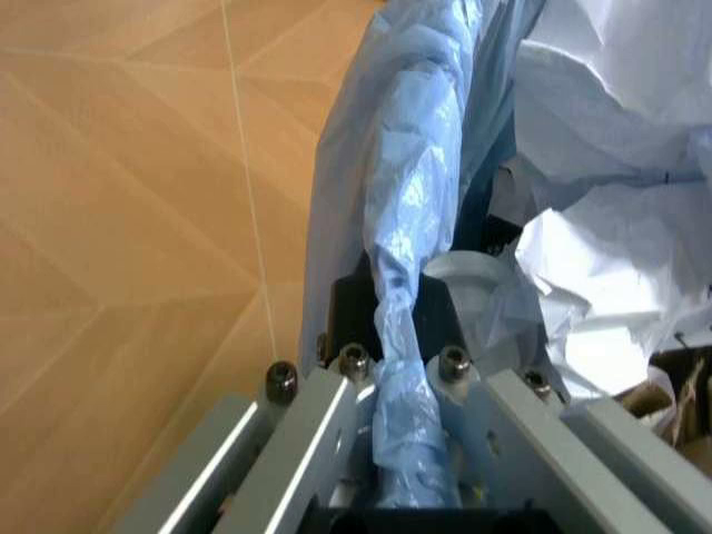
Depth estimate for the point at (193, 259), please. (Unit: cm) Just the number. 50
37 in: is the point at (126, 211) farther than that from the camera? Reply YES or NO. NO
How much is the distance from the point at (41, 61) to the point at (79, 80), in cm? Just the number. 6
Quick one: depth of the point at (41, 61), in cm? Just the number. 57
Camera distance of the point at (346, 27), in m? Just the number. 0.89
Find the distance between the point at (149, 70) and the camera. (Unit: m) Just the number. 0.63
